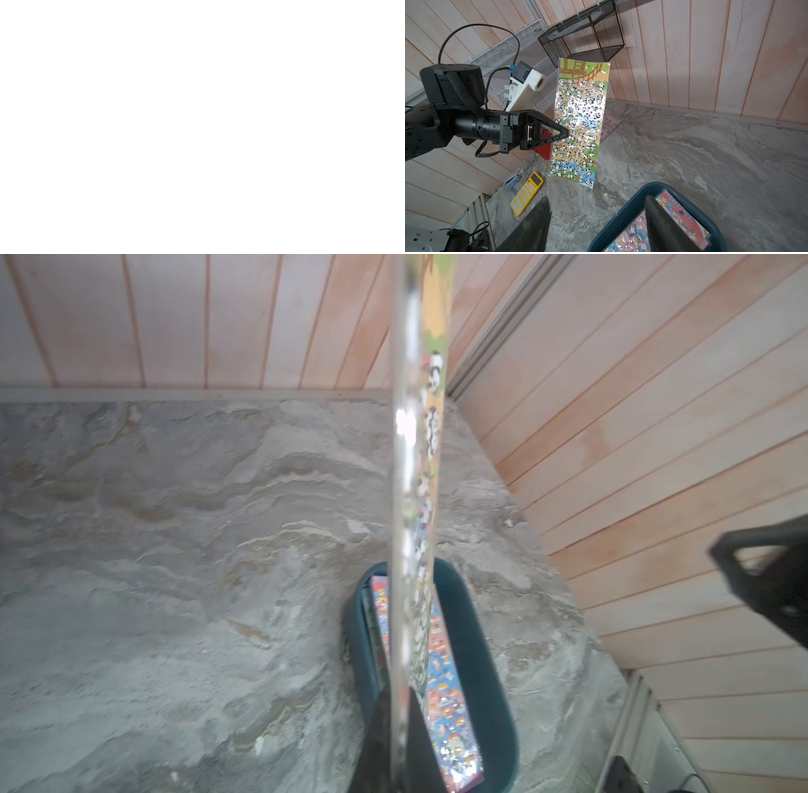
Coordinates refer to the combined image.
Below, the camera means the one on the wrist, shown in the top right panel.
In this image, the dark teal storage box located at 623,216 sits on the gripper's right.
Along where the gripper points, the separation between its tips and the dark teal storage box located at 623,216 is 14.5 cm.
